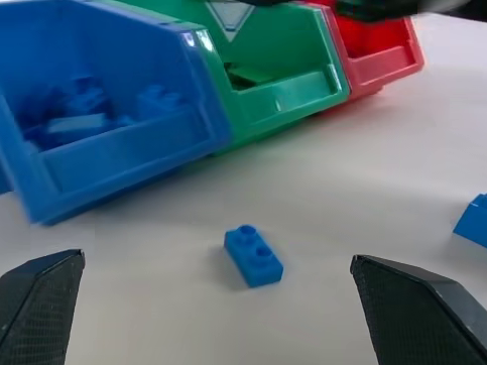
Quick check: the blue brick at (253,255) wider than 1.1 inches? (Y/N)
N.
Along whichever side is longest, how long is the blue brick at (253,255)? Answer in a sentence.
The object referred to as the blue brick at (253,255) is roughly 1.2 inches long.
